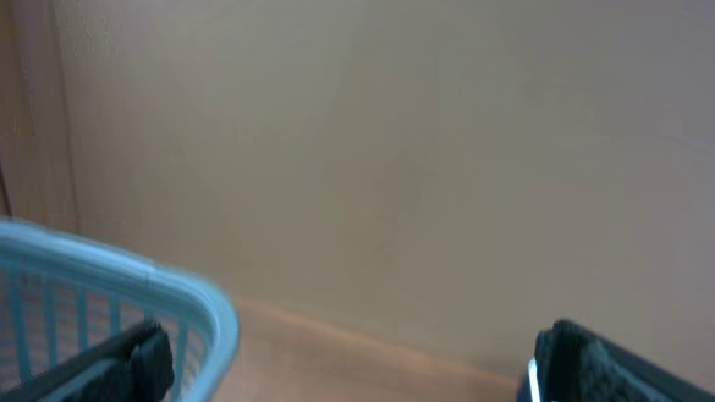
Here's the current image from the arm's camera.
1. Tell me how far into the scene the point at (467, 347) sits, measured from the camera.
0.698 meters
2. Can you measure the point at (664, 264) to the point at (645, 291)?
0.052 meters
3. Estimate depth: the point at (320, 126).
0.555 meters
4. the point at (496, 84) or the point at (664, 264) nearer to camera
The point at (496, 84)
5. Which has more distance from the camera: the point at (320, 78) or the point at (408, 269)?
The point at (408, 269)
